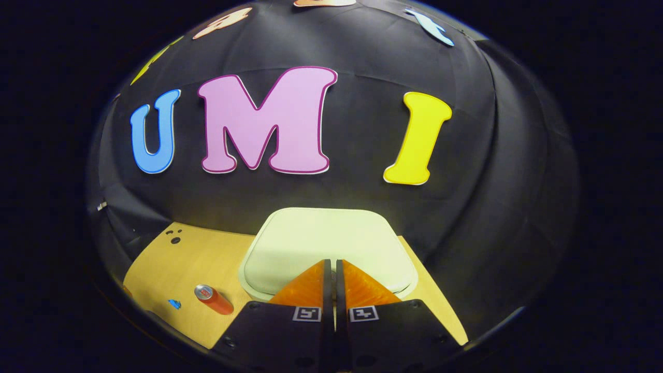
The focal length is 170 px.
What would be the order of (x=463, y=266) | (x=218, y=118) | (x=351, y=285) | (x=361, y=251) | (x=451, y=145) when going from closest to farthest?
(x=351, y=285), (x=361, y=251), (x=218, y=118), (x=451, y=145), (x=463, y=266)

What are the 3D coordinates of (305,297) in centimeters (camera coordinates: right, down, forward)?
(-1.7, 7.7, 8.6)

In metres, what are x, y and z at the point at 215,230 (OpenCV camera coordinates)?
(-0.490, 0.185, 0.564)

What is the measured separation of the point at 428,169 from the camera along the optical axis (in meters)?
0.43

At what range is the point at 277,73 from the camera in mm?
266

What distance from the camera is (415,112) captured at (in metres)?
0.33

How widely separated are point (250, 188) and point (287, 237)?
279 mm

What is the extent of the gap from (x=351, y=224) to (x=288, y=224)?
9.9 centimetres

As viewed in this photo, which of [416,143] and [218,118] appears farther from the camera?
[416,143]

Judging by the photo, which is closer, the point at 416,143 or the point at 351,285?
the point at 351,285

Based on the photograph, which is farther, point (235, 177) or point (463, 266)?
point (463, 266)

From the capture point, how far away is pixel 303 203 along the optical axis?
0.47 metres

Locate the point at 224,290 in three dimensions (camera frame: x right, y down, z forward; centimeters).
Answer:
(-30.5, 32.0, 31.6)

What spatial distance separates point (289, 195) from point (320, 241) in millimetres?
267

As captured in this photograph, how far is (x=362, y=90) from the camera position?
12.08 inches

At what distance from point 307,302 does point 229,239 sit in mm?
615

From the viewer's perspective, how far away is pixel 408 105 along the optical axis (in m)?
0.32

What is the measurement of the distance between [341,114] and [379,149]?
13.6 centimetres

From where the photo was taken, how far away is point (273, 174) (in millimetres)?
405

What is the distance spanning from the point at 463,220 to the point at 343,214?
1.873 feet

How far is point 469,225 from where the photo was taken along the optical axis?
0.49m

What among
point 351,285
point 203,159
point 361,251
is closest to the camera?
point 351,285

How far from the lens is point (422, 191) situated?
18.82 inches
